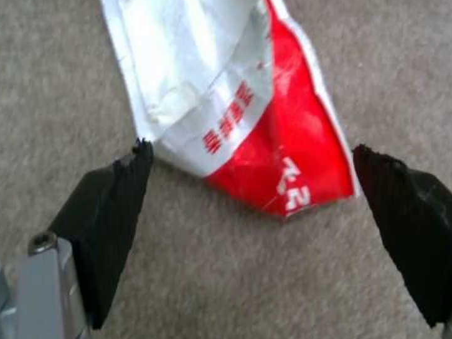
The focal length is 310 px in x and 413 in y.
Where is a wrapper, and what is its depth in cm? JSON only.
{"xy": [231, 92], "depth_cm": 12.4}
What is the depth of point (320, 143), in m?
0.156
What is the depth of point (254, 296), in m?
0.139
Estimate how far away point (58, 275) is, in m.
0.065
